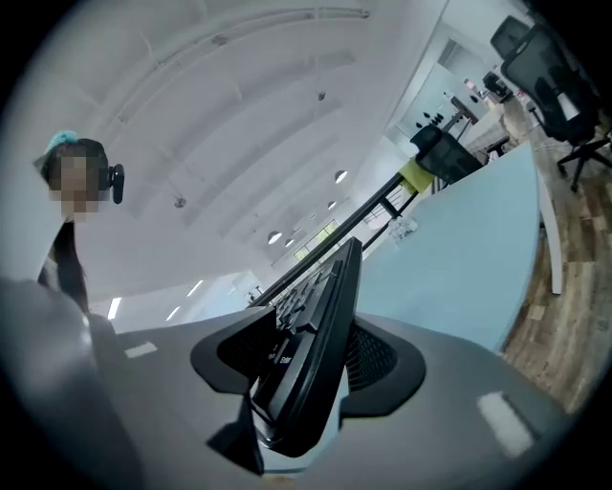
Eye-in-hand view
What is the distance between the camera and pixel (x=181, y=174)? Use metres. No need to be exact. Number only. -> 2.0
Work out how far pixel (x=371, y=275) is from the camera's viewpoint. Use metres. No need to be exact. Number only. -> 0.6
Given 0.8 meters, is pixel (x=399, y=263) nearer the camera than that? -> Yes
Give an estimate of the distance between pixel (x=181, y=174) and pixel (x=399, y=263). Use metres. No need to be exact. Number only. -> 3.2
What's the as-the-crow-flies distance from pixel (x=371, y=275) to pixel (x=260, y=287)? Use metres. No need to be exact. Number only. -> 5.3
Which one is closer to the lens, pixel (x=209, y=154) or pixel (x=223, y=119), in this image? -> pixel (x=223, y=119)
Identify the one closer to the camera: pixel (x=295, y=112) or pixel (x=260, y=287). -> pixel (x=295, y=112)
